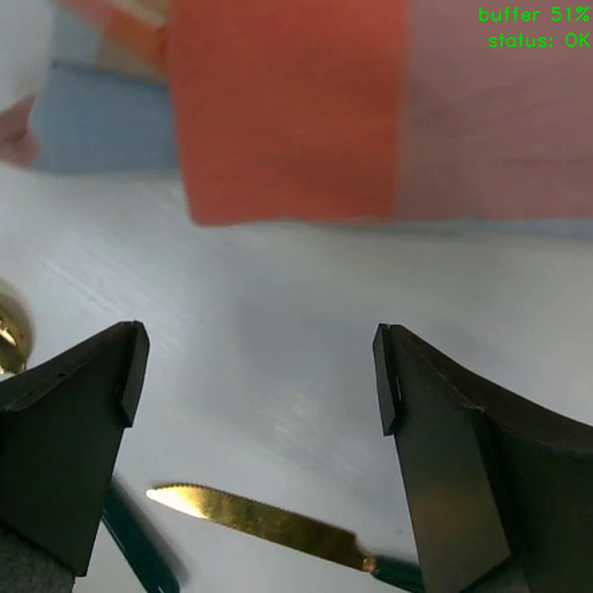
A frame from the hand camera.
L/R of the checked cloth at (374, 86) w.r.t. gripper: right
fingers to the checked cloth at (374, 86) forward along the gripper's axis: 7.2 cm
